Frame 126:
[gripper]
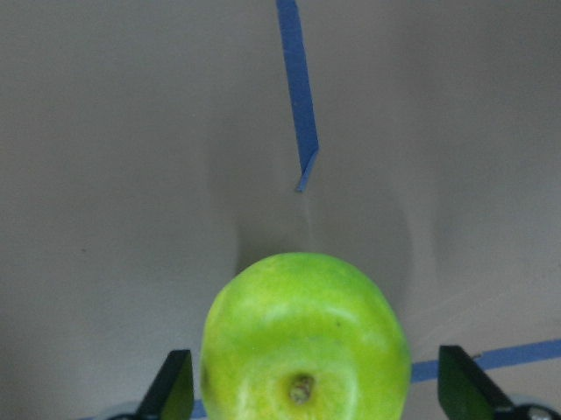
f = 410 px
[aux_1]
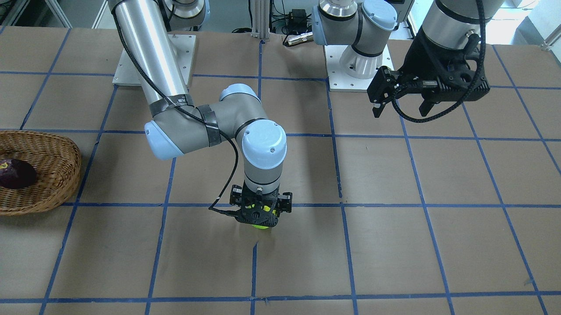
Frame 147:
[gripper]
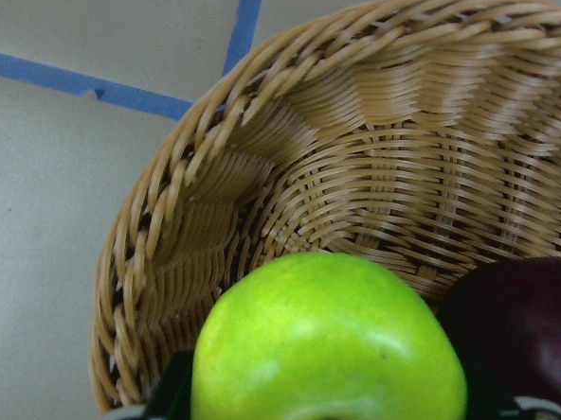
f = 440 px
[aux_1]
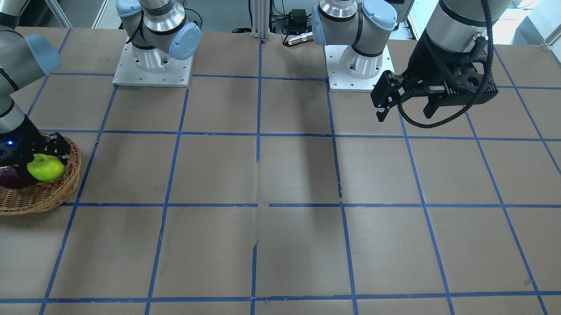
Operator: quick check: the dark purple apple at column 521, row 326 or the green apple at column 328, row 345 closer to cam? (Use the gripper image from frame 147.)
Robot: The green apple
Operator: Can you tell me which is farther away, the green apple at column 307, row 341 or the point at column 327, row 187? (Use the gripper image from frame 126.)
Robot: The point at column 327, row 187
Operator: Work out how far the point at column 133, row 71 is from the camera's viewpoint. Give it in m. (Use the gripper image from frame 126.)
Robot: About 0.186 m
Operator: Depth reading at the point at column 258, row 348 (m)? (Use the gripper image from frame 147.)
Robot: About 0.116 m
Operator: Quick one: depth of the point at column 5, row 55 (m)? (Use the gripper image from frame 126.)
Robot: About 0.185 m
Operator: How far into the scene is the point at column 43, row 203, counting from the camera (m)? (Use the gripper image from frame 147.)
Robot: About 0.205 m
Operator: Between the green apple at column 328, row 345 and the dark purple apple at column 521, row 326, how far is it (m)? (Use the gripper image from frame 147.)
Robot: About 0.082 m
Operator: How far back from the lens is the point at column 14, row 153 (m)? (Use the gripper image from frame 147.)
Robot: About 0.202 m
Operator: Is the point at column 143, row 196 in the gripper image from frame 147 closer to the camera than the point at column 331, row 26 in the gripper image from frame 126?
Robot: Yes
